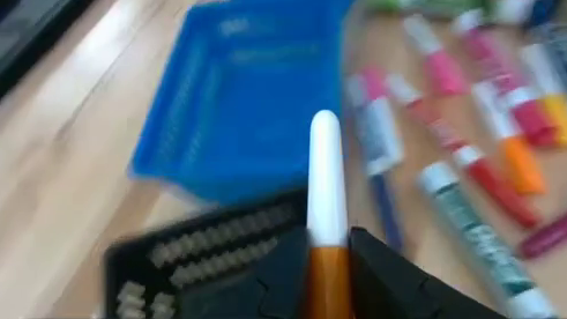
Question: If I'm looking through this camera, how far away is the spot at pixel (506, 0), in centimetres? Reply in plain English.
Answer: As far as I can tell, the spot at pixel (506, 0) is 28.5 cm from the camera.

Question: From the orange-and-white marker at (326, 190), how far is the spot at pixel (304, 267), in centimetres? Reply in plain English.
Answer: The segment joining the orange-and-white marker at (326, 190) and the spot at pixel (304, 267) has a length of 3.4 cm.

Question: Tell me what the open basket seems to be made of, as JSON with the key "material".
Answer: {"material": "plastic"}

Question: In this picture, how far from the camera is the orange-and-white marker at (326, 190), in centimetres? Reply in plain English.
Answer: The orange-and-white marker at (326, 190) has a depth from the camera of 10.8 cm.

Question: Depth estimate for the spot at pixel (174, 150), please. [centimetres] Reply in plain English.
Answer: The camera sees the spot at pixel (174, 150) at a depth of 24.5 cm.

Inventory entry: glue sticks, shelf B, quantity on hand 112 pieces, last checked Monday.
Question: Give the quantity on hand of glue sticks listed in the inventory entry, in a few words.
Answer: 112 pieces

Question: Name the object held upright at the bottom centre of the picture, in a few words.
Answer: An orange-and-white marker

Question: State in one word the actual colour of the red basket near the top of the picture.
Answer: Blue

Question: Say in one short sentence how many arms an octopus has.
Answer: An octopus has eight arms.

